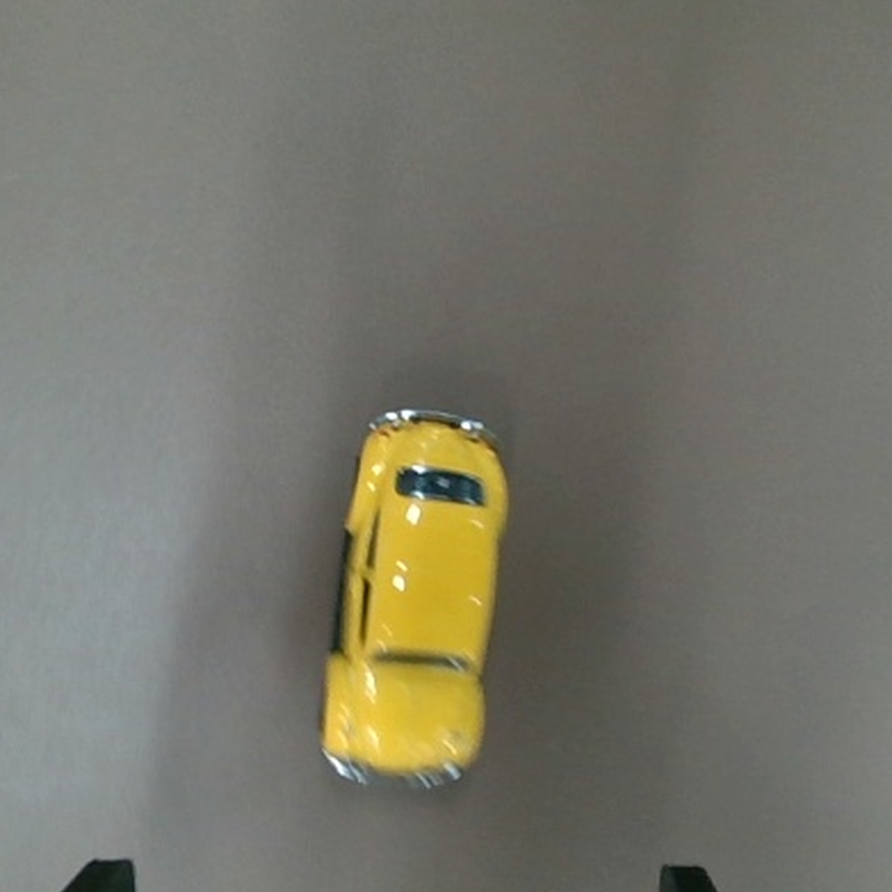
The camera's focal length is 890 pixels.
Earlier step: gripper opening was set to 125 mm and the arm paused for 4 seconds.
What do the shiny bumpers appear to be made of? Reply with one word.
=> Metal
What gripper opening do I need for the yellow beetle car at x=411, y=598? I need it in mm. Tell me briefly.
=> Just about 43 millimeters.
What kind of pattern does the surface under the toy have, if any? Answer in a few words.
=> Plain, with no clear pattern
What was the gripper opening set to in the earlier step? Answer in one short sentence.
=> The gripper opening was set to 125 mm.
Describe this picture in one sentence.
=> A yellow toy car sits on a plain grey-brown surface, seen from above, with two dark tips showing at the bottom edge.
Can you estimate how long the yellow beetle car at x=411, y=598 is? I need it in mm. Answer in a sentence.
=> That's around 103 millimeters.
